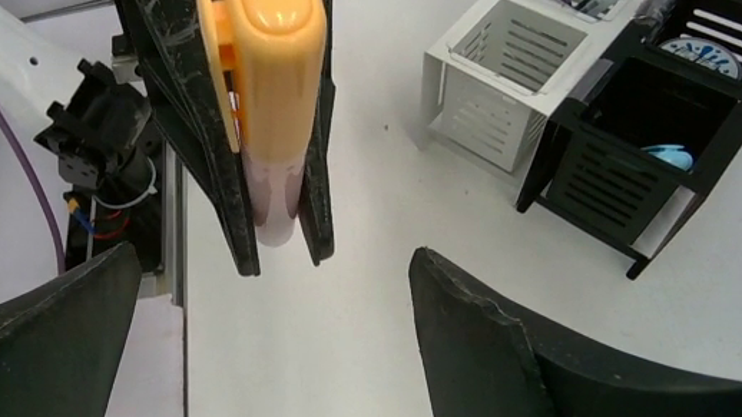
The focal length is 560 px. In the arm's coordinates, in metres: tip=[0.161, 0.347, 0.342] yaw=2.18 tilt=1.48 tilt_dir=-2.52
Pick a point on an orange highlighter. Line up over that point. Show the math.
Orange highlighter: pixel (265, 30)
Spot straight below the gripper: (273, 259)
Offset right in the image ≈ 0.012 m
Offset up in the image ≈ -0.006 m (measured in the arm's xy plane; from this camera angle, the point appears above the landing spot)
Image right, in the arm's axes = (cos(yaw), sin(yaw)) = (cos(2.18), sin(2.18)) = (-0.572, 0.820)
Image up, in the arm's axes = (-sin(yaw), cos(yaw)) = (-0.820, -0.572)
Move = offset right × image right + offset up × image up = 0.012 × (-0.572, 0.820) + (-0.006) × (-0.820, -0.572) = (-0.002, 0.013) m
Target = tip + move = (0.161, 0.347) + (-0.002, 0.013) = (0.159, 0.360) m
Distance to move = √((-0.002)² + 0.013²) = 0.013 m
Already lined up (within 0.02 m)? 0.013 < 0.02, so yes
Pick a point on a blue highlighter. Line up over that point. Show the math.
Blue highlighter: pixel (673, 154)
Spot straight below the gripper: (273, 259)
Offset right in the image ≈ 0.231 m
Offset up in the image ≈ 0.161 m
Image right, in the arm's axes = (cos(yaw), sin(yaw)) = (cos(2.18), sin(2.18)) = (-0.572, 0.820)
Image up, in the arm's axes = (-sin(yaw), cos(yaw)) = (-0.820, -0.572)
Move = offset right × image right + offset up × image up = 0.231 × (-0.572, 0.820) + 0.161 × (-0.820, -0.572) = (-0.264, 0.097) m
Target = tip + move = (0.161, 0.347) + (-0.264, 0.097) = (-0.103, 0.444) m
Distance to move = √((-0.264)² + 0.097²) = 0.281 m
Already lined up (within 0.02 m)? 0.281 ≥ 0.02, so no
